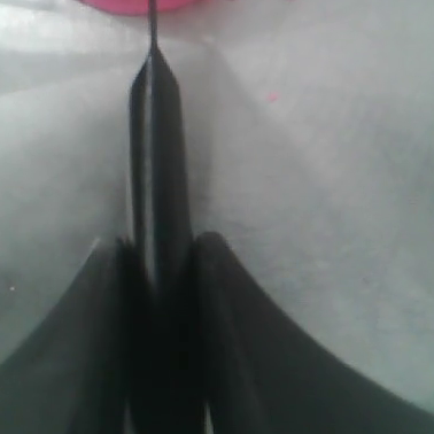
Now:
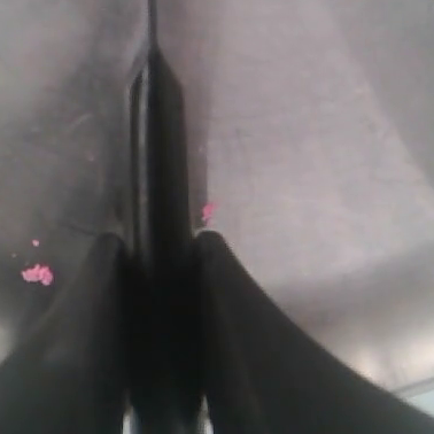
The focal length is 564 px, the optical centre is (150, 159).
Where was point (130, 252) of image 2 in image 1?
on the gripper
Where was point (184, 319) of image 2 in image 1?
on the gripper
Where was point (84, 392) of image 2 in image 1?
on the gripper
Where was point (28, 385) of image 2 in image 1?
on the gripper
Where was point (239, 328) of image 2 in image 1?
on the gripper
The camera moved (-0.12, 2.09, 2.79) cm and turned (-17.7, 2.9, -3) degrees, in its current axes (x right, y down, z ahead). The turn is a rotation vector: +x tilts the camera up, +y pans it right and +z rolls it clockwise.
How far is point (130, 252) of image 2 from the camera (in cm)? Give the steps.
In image 1: it moves with the camera, so can't triangulate
Depth: about 11.4 cm
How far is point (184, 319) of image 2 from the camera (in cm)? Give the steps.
In image 1: it moves with the camera, so can't triangulate
Depth: about 8.6 cm
